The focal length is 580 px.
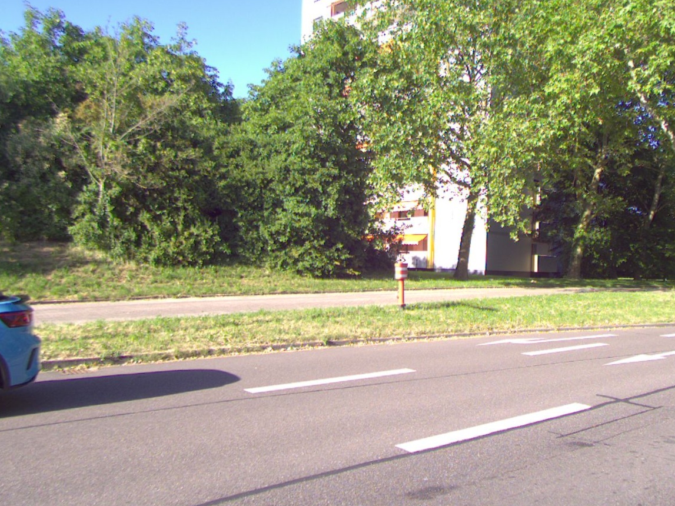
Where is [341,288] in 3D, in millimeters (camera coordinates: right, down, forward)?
(162, 1205, 20606)

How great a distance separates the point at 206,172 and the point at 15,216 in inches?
250

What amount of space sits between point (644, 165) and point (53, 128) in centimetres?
3725

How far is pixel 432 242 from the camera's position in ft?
156

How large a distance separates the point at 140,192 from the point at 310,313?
9346 millimetres

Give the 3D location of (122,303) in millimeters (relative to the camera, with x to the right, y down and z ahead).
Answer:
(-5555, 1261, 15393)

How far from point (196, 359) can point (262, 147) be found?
48.0ft

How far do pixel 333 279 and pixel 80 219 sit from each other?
867cm

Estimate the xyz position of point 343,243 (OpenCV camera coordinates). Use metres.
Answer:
(0.26, -0.34, 23.25)

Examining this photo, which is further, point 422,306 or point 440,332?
point 422,306

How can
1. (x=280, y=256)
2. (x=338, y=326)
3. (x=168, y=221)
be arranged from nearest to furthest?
1. (x=338, y=326)
2. (x=168, y=221)
3. (x=280, y=256)

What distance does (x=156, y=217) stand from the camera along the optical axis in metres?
20.3

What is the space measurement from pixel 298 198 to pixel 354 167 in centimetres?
289

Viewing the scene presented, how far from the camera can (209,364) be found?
9.37 m

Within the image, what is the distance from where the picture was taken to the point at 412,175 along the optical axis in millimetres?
21150

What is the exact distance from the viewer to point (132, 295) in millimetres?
16555

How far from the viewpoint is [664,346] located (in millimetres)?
11914

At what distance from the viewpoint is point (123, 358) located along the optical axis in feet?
31.4

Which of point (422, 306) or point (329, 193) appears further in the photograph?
point (329, 193)

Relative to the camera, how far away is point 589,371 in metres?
9.06

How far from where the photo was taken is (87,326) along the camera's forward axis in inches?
443

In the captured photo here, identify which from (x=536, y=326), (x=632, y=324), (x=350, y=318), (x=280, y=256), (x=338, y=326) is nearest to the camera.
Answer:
(x=338, y=326)

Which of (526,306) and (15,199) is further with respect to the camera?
(15,199)
